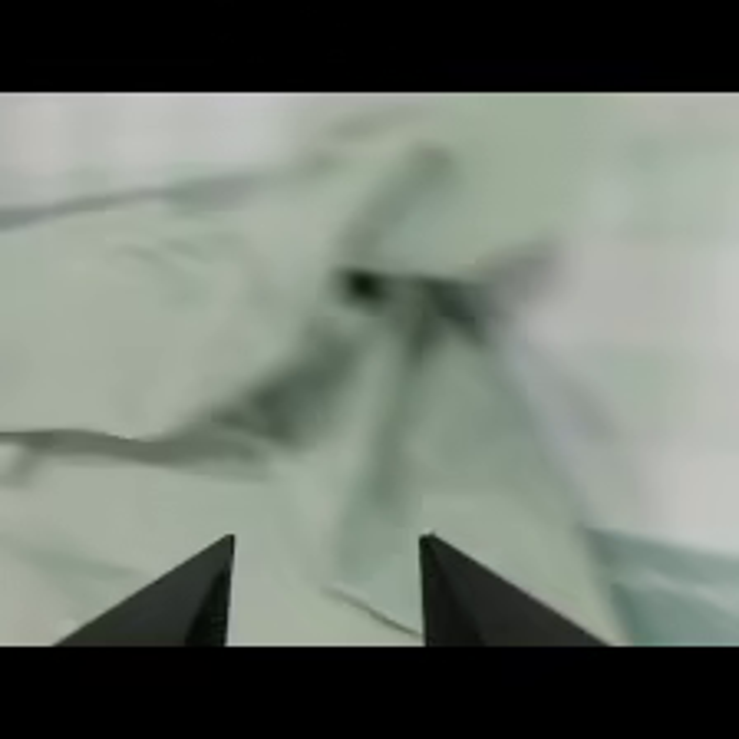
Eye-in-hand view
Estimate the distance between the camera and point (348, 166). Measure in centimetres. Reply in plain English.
The estimated depth of point (348, 166) from the camera is 33.2 cm.

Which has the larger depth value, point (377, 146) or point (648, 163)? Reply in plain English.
Of point (377, 146) and point (648, 163), the more distant from the viewpoint is point (377, 146).

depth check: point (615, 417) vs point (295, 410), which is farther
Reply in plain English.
Comparing point (295, 410) and point (615, 417), the more distant object is point (295, 410).

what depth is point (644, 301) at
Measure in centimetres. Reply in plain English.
The image puts point (644, 301) at a depth of 28.5 cm.

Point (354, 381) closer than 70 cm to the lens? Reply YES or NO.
YES.

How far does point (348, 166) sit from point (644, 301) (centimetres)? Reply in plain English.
The estimated distance from point (348, 166) to point (644, 301) is 13.7 cm.

